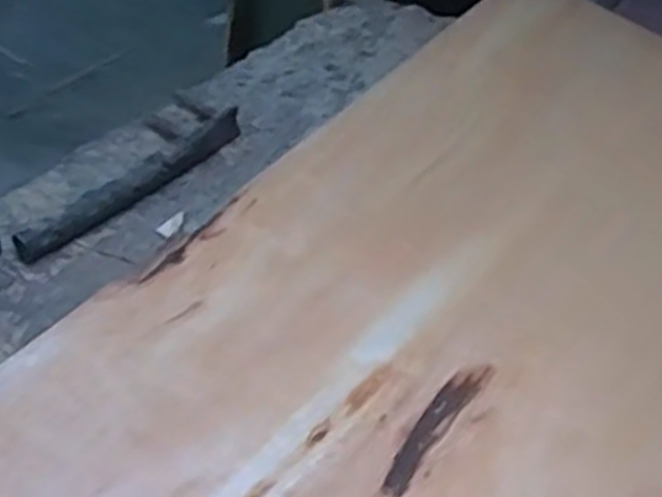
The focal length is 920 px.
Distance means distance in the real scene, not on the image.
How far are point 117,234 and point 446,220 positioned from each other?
353mm

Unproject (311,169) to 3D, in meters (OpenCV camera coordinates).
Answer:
(-0.023, -0.087, 1.008)

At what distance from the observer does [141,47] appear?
2401 mm

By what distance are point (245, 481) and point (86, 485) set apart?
4.99 inches

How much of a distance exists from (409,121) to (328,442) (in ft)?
1.451

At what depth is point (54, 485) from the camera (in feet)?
2.396

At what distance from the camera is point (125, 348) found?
826 millimetres

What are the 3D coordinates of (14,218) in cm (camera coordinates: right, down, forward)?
(-35.0, -3.3, 99.9)

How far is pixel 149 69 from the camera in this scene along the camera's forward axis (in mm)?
2378

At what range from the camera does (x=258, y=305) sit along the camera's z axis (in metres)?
0.873

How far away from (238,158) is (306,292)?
0.283 meters

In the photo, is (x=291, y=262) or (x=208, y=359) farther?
(x=291, y=262)

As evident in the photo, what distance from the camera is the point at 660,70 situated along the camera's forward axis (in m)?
1.174

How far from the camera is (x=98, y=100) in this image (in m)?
2.315

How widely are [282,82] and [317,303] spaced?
1.401 ft

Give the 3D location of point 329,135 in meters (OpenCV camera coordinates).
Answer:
(-0.003, -0.129, 1.043)

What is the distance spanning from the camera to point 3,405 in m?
0.765

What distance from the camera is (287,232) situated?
0.945m

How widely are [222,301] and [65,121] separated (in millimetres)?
1576
